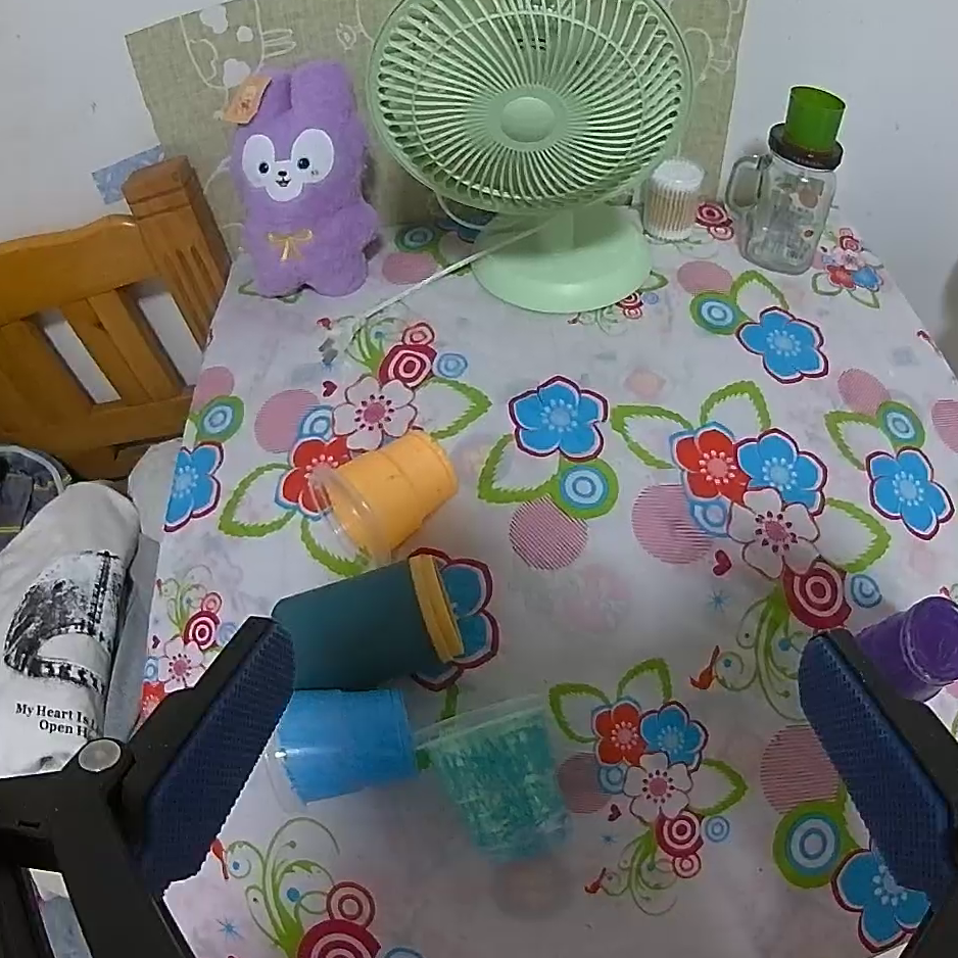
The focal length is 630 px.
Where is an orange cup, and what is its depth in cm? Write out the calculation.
Pixel: (389, 495)
Edges: (365, 453), (420, 528)
Size in pixels = √((420 − 365)² + (528 − 453)²) = 93 px
True size ≈ 6.0 cm
Depth = focal length × true size ÷ size in pixels = 630 × 6.0 ÷ 93 = 40.6 cm
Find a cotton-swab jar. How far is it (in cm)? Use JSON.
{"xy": [675, 199], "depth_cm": 58.5}
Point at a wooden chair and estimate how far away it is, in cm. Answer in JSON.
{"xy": [47, 337], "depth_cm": 63.4}
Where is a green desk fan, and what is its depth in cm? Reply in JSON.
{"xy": [532, 117], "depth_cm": 35.9}
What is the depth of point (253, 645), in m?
0.097
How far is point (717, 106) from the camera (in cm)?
58.1
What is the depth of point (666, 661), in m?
0.375
